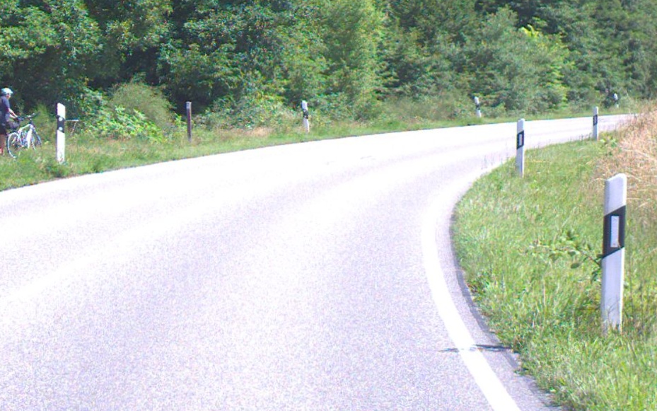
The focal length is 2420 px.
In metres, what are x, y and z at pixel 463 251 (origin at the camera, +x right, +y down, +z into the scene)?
(1.23, 0.42, 22.27)

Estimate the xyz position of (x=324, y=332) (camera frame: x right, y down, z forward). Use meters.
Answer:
(-0.03, 0.77, 15.01)

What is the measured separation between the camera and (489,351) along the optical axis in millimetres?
14205

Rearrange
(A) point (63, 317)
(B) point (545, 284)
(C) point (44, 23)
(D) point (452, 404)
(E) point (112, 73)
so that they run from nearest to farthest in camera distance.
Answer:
(D) point (452, 404), (A) point (63, 317), (B) point (545, 284), (C) point (44, 23), (E) point (112, 73)

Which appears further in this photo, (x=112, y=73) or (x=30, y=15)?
(x=112, y=73)

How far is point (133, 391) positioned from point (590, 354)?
2.56 metres

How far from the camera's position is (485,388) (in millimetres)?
12463

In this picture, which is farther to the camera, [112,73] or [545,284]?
[112,73]

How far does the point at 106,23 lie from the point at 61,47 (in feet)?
6.97

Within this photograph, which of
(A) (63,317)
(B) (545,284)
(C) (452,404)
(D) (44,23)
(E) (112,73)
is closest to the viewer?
(C) (452,404)

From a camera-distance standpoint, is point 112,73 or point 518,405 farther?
point 112,73

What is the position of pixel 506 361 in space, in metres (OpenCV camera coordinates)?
(1.00, 0.87, 13.80)

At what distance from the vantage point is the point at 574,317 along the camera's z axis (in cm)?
1471

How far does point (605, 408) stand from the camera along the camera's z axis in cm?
1112

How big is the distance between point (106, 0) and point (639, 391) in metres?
56.2

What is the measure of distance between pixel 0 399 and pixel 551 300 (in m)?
5.01

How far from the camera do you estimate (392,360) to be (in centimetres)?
1358

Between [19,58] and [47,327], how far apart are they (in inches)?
1995

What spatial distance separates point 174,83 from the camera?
75.8 meters

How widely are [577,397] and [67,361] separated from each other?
2932mm

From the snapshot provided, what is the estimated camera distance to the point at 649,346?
13.5 m

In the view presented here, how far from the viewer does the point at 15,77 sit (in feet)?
214

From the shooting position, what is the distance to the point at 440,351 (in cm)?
1409
